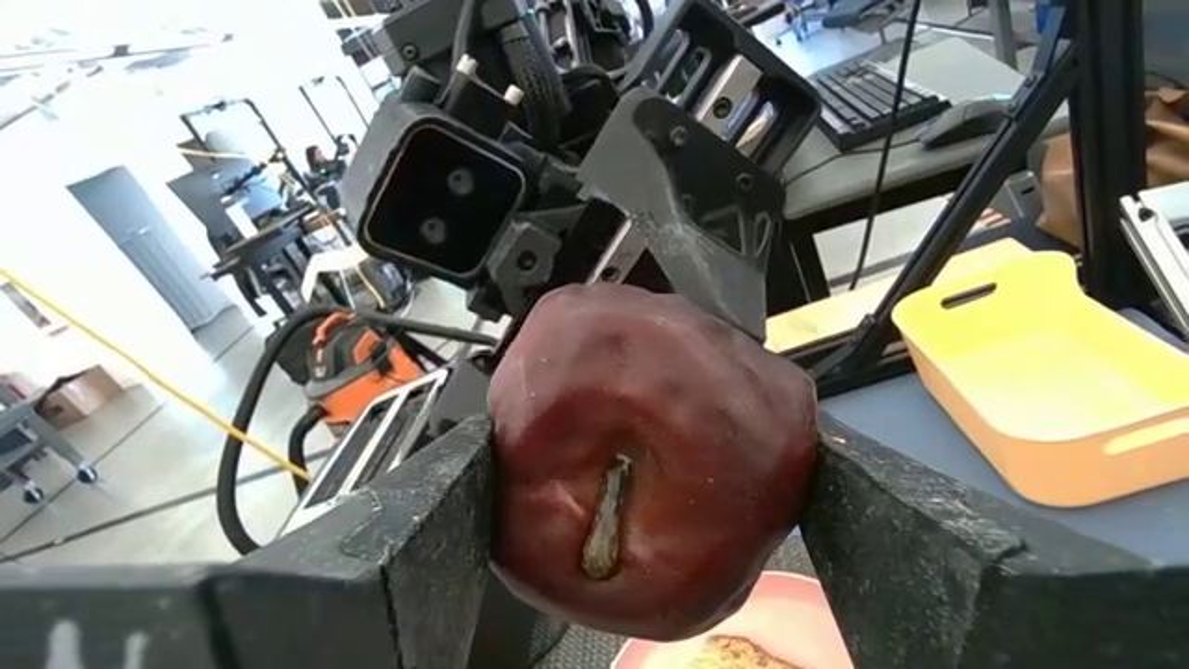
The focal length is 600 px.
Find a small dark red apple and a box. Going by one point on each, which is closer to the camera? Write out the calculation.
Small dark red apple: at (654, 417), depth ≈ 8.8 cm
Box: at (84, 391), depth ≈ 497.3 cm
Depths: 8.8 < 497.3
Closer to the camera: small dark red apple
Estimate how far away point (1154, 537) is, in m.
0.350
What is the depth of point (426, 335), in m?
2.706
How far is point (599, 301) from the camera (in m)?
0.097
